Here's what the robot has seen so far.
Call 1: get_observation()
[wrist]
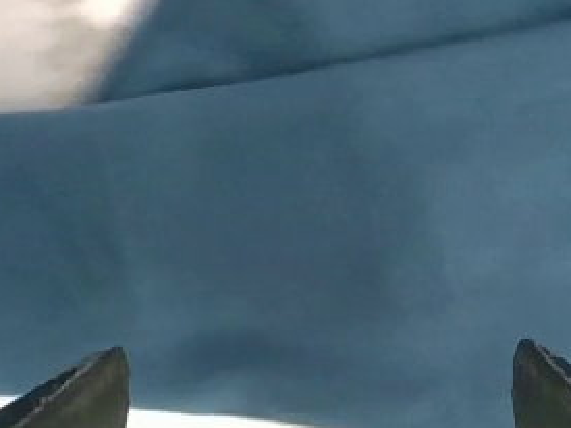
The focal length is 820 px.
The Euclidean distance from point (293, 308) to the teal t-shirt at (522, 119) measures 0.062 meters.
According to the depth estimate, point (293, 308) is 0.176 meters from the camera.
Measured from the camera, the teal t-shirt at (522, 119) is 0.165 meters away.
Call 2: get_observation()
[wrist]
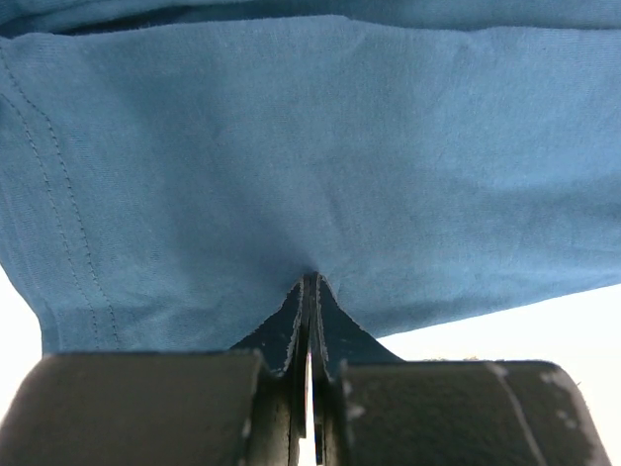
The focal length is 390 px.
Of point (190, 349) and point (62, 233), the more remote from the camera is point (190, 349).
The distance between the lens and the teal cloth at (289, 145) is 0.127 meters.
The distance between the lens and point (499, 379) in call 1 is 0.187 meters.
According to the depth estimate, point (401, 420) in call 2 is 0.030 meters from the camera.
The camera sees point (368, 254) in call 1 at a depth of 0.173 meters.
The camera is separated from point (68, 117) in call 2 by 0.113 meters.
